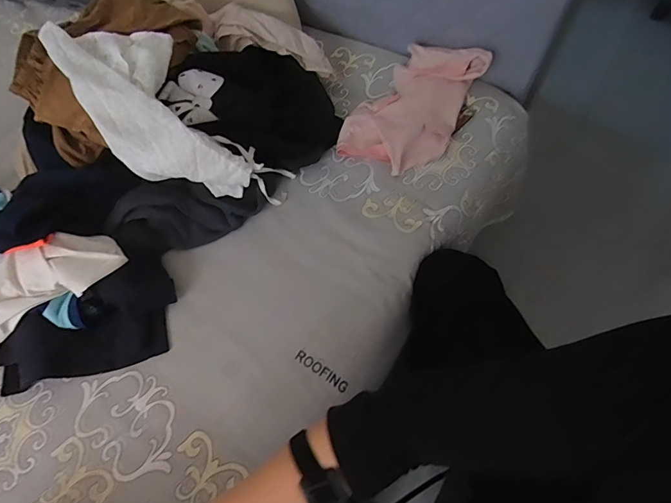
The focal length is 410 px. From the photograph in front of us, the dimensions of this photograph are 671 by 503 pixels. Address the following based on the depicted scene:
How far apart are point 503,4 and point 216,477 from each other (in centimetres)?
102.2

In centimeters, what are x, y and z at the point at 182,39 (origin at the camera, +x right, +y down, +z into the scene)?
(-26.3, -36.5, 66.9)

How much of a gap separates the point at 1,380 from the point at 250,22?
0.749 metres

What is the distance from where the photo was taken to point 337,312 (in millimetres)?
616

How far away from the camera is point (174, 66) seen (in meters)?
0.632

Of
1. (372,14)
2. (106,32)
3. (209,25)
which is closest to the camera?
(106,32)

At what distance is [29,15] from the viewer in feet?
3.378

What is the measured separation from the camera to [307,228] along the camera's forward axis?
2.273 feet

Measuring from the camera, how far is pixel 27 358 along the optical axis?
0.574 m

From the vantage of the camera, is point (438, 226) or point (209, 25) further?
point (209, 25)

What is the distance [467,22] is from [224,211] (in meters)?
0.762

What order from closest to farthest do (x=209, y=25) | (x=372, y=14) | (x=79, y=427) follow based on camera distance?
(x=79, y=427) < (x=209, y=25) < (x=372, y=14)

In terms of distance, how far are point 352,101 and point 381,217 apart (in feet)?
1.010

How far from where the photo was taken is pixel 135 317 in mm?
593

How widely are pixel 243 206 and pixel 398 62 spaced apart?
0.482 metres

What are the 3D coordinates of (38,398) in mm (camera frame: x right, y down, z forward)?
(-435, 214, 555)

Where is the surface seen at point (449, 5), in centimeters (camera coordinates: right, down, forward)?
(26.9, -59.4, 100.0)

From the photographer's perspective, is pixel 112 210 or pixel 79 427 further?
pixel 112 210

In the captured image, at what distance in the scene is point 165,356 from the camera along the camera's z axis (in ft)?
1.926

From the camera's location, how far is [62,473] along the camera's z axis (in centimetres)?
50.6

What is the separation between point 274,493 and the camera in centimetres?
37.3

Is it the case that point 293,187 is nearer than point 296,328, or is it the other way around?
point 296,328

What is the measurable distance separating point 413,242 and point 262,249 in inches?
9.80
